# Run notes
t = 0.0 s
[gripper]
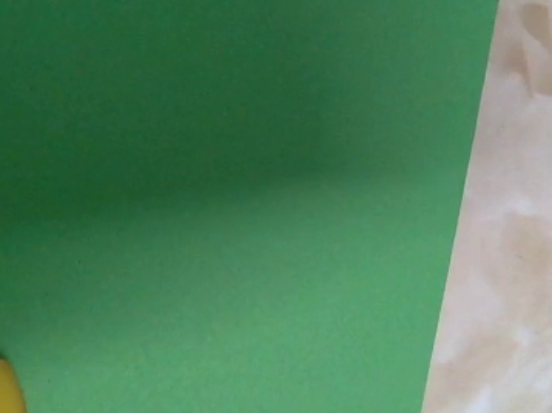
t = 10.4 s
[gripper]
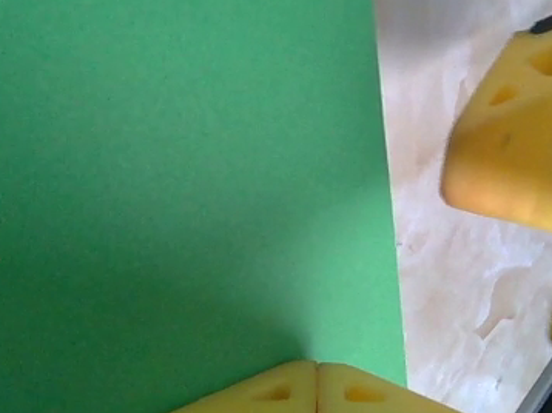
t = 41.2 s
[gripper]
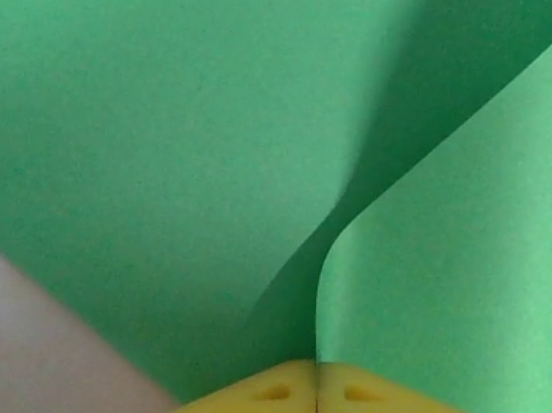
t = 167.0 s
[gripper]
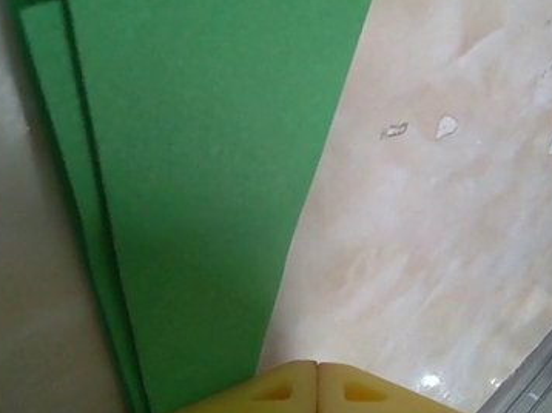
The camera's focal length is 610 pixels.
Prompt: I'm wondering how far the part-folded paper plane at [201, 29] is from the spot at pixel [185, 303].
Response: 32 millimeters.

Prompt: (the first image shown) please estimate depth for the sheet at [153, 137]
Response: 96 millimeters.

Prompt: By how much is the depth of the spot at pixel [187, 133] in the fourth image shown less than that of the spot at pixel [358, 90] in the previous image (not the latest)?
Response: 30 millimeters.

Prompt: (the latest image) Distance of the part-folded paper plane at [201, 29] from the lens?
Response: 58 millimeters.

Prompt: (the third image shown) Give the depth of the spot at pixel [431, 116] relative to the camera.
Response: 98 millimeters.

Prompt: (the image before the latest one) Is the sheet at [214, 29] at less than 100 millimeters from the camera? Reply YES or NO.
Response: YES.

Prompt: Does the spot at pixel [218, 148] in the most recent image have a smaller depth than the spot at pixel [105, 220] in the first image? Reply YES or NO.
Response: YES.

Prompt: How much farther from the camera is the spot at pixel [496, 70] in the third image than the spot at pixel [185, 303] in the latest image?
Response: 27 millimeters.

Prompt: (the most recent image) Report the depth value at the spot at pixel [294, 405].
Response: 78 millimeters.

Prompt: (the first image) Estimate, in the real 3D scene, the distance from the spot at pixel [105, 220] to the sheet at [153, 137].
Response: 15 millimeters.

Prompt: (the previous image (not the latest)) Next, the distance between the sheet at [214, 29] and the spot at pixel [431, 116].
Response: 38 millimeters.

